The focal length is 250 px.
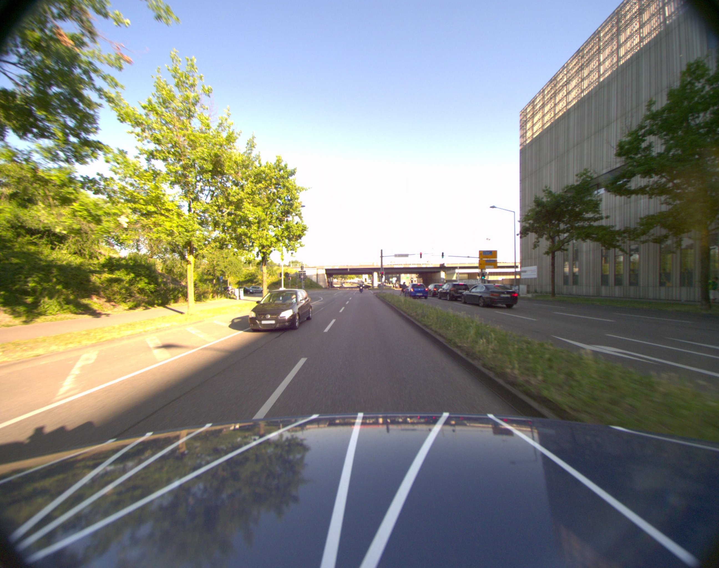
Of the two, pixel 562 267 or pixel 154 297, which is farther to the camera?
pixel 562 267

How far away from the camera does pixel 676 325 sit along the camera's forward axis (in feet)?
32.2

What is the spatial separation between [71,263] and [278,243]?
1328cm

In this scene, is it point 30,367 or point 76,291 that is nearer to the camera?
point 30,367

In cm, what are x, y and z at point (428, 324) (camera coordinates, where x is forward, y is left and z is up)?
(824, -220, -123)

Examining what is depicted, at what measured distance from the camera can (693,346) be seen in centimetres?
634

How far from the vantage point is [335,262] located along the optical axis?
3061 inches

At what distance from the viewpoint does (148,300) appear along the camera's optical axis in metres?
17.7

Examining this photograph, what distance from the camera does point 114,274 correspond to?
17.4 meters

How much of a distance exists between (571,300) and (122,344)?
2856 cm

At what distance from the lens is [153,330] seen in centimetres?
976

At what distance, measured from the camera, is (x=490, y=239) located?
206ft

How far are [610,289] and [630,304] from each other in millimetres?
9118

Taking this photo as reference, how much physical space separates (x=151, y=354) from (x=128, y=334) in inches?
159

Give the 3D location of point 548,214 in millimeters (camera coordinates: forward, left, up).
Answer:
(20992, -15582, 6013)

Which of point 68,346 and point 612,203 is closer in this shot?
point 68,346

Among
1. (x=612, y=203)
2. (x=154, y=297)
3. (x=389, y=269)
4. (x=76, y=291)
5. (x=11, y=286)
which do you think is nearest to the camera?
(x=11, y=286)

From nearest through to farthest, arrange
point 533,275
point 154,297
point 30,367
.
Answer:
point 30,367
point 154,297
point 533,275

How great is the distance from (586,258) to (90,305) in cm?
4138

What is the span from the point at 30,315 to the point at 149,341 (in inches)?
307

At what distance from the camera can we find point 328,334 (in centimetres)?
867

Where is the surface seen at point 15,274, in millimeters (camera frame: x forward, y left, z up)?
(11877, 16272, 589)

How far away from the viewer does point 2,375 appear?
16.8ft
